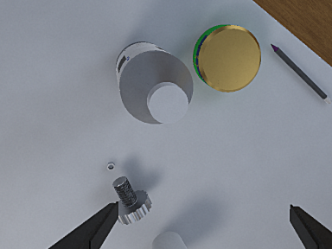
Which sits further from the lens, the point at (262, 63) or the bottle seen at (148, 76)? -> point at (262, 63)
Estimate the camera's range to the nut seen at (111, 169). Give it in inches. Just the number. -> 17.2
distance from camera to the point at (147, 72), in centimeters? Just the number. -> 26.4
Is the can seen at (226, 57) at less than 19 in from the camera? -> yes
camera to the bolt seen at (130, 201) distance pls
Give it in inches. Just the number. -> 16.7
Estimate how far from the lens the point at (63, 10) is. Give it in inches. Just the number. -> 14.4
